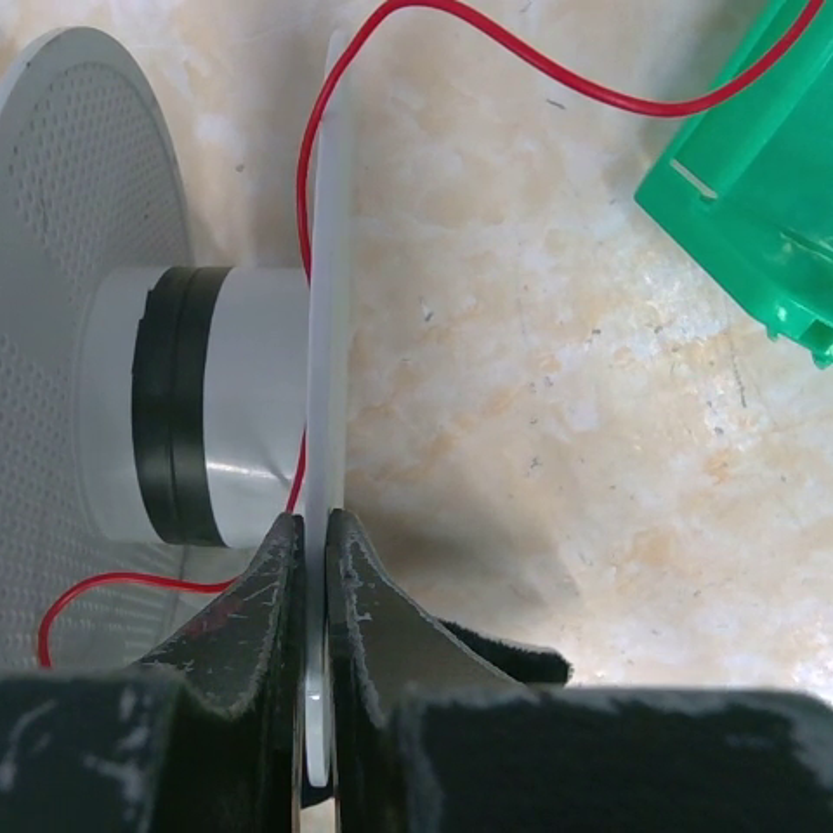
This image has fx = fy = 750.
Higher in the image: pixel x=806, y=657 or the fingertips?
the fingertips

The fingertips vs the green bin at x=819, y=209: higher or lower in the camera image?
lower

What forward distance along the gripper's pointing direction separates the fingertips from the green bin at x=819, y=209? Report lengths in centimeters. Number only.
12.8

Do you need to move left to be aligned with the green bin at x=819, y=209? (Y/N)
N

